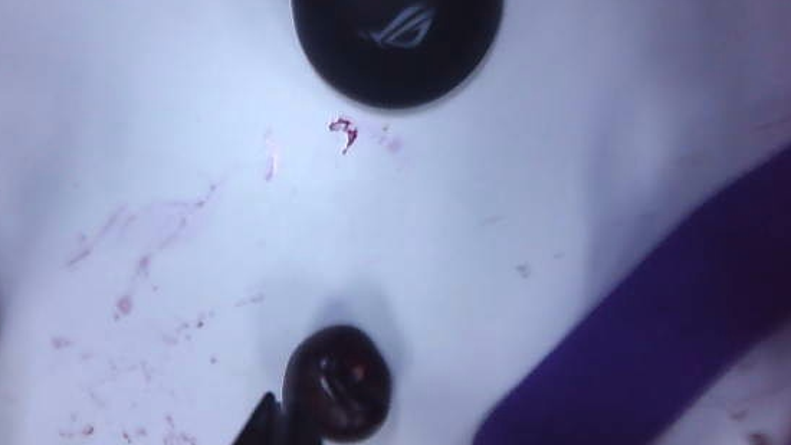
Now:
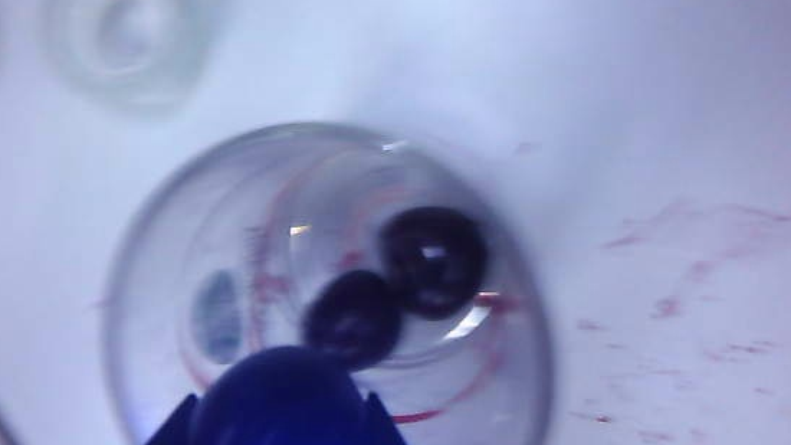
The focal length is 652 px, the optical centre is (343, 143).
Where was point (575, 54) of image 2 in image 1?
[21, 107]
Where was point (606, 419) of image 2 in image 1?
[92, 431]
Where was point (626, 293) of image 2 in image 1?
[90, 302]
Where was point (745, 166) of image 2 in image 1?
[165, 167]
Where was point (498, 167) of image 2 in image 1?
out of view
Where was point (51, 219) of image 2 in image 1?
out of view
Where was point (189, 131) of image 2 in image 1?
out of view
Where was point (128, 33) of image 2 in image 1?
out of view
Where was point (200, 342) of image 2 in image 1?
out of view
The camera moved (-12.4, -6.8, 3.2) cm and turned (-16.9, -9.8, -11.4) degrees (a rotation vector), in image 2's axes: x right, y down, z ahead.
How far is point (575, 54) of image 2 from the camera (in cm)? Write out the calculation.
Same point in image 1: (21, 107)
Lens distortion: small
Corrected for the turn = (21, 107) rotated by (16.9, 9.8, 11.4) degrees = (164, -139)
Shift in x = 164 - 575 = -411 px
Pixels from centre = 164 - 343 = -179 px
Depth = (focal length * move right - pixels from centre * move ahead) / shift = (652 * (-12.4) - (-179) * 3.2) / (-411) = (-8084.8 - (-572.8)) / (-411) = -7512 / (-411) = 18.3 cm
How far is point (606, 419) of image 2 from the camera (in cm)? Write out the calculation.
Same point in image 1: (92, 431)
Lens distortion: small
Corrected for the turn = (92, 431) rotated by (16.9, 9.8, 11.4) degrees = (198, 177)
Shift in x = 198 - 606 = -408 px
Pixels from centre = 198 - 343 = -145 px
Depth = (focal length * move right - pixels from centre * move ahead) / shift = (652 * (-12.4) - (-145) * 3.2) / (-408) = (-8084.8 - (-464)) / (-408) = -7620.8 / (-408) = 18.7 cm
